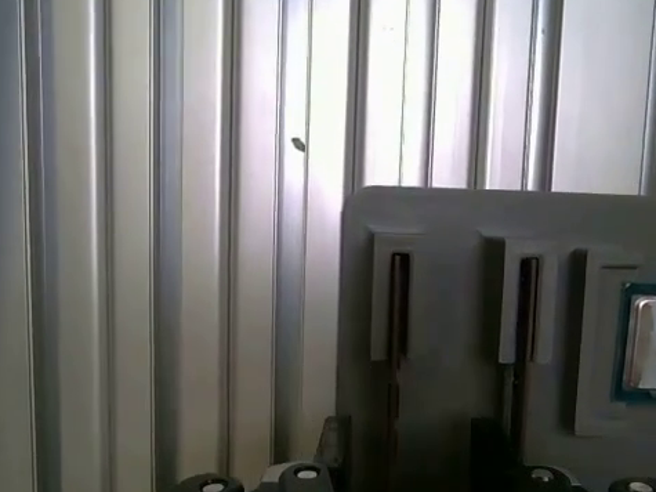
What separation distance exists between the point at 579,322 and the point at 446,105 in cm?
8.0

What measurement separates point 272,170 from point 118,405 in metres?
0.094

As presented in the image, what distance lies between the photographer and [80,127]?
7.13 inches

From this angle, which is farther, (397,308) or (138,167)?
(138,167)

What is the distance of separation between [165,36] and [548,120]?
0.124m

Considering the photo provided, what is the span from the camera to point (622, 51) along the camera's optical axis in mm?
171

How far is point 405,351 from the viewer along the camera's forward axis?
16.3 cm

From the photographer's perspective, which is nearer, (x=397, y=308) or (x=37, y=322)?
(x=397, y=308)

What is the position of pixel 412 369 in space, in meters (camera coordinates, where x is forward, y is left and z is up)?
(0.169, -0.027, -0.039)

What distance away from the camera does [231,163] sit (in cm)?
17.9

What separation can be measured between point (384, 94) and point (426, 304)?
0.068 metres

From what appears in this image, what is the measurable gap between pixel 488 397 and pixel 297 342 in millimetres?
65

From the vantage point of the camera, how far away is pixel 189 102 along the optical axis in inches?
7.06

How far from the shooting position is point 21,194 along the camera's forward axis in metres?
0.183

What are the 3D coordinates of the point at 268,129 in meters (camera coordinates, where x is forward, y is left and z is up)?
(0.178, 0.019, 0.037)

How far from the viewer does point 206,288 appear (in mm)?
181

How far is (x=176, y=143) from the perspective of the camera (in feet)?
0.591

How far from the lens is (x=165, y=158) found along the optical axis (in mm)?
180

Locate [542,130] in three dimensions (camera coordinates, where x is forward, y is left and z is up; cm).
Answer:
(17.3, -6.9, 3.7)

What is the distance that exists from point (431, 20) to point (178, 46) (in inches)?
3.14
